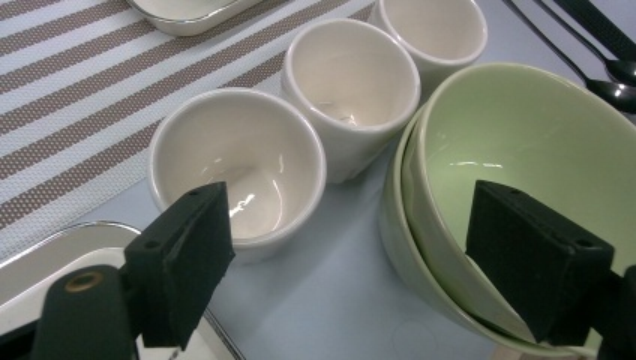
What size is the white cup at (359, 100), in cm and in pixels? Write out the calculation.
Real span ≈ 6.5 cm
Opposite edges: (318, 23), (383, 146)
Apparent span = sqrt((383 - 318)^2 + (146 - 23)^2) = 139 px
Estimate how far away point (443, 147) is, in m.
0.174
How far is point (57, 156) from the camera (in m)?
0.169
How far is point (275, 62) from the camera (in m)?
0.220
